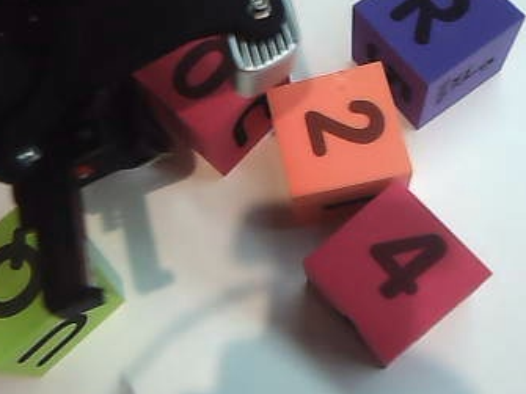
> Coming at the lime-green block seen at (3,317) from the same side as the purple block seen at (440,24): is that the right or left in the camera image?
right
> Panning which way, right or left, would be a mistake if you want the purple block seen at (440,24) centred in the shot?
left
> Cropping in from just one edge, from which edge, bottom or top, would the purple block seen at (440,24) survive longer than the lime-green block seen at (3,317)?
bottom
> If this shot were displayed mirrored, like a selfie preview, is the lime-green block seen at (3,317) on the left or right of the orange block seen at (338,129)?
right
